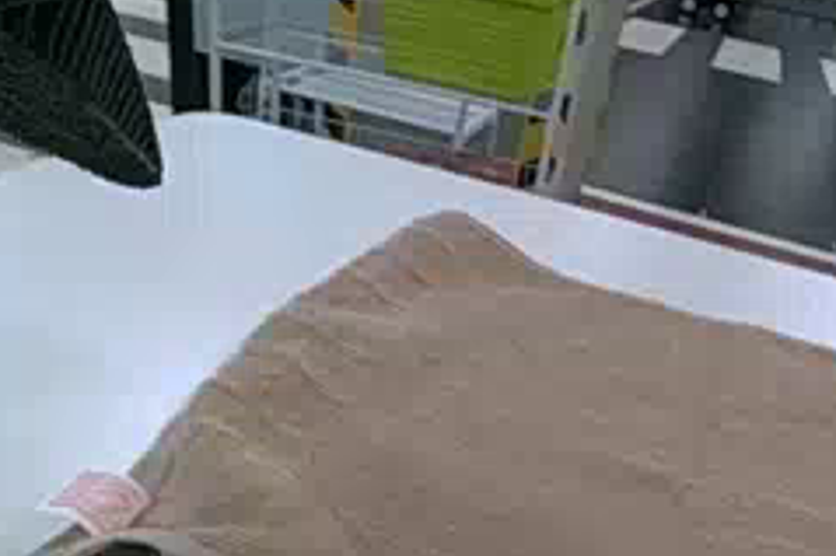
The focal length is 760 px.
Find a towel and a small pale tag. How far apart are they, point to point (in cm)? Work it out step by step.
Towel: pixel (683, 550), depth ≈ 28.1 cm
Small pale tag: pixel (103, 498), depth ≈ 26.1 cm
Difference across the image ≈ 20.8 cm
Depth difference = 28.1 - 26.1 = 2.0 cm
Straight-line distance = √(difference across the image² + depth difference²) = √(20.8² + 2.0²) = 20.9 cm
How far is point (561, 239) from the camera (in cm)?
50.5
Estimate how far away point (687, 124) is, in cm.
433.2
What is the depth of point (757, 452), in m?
0.338
